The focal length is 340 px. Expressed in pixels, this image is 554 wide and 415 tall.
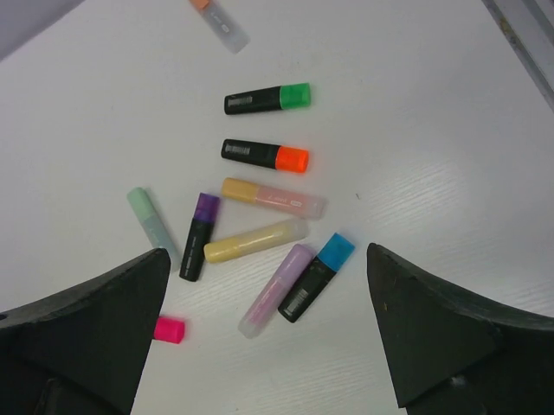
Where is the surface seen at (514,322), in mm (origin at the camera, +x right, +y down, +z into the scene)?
(47, 22, 67)

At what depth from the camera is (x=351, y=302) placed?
0.35m

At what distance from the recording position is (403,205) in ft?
1.14

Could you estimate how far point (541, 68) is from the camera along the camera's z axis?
1.071 feet

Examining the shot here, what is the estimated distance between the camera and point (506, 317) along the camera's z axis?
0.07m

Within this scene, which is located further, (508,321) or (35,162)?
(35,162)

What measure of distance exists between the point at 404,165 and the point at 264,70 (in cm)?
20.1

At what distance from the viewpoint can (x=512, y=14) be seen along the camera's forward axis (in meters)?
0.34

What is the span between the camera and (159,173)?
1.450 feet

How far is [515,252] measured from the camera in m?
0.31

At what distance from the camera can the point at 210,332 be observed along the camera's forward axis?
39.6 centimetres

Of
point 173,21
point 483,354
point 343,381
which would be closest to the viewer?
point 483,354

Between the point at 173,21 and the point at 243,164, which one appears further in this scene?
the point at 173,21

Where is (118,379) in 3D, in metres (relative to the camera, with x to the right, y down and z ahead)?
(-0.048, 0.051, 0.102)

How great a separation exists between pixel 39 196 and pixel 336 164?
439 millimetres

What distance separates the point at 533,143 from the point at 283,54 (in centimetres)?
28.0

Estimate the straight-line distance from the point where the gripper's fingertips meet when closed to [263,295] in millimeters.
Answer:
235

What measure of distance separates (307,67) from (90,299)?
370 millimetres

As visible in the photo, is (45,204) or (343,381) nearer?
(343,381)

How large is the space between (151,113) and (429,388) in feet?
1.50

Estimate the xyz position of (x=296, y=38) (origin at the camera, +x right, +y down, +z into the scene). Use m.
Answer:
(0.021, -0.204, 0.405)

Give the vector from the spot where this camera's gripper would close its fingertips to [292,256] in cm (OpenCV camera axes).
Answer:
(1.9, 3.0, 21.3)

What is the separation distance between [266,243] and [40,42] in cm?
50.0

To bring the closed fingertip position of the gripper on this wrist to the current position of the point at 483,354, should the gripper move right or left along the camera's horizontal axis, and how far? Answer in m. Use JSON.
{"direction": "right", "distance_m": 0.044}

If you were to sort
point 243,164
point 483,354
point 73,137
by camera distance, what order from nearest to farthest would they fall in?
1. point 483,354
2. point 243,164
3. point 73,137

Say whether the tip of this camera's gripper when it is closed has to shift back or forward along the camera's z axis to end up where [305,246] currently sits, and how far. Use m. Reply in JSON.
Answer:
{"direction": "forward", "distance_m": 0.225}

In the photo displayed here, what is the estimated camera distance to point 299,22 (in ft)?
1.33
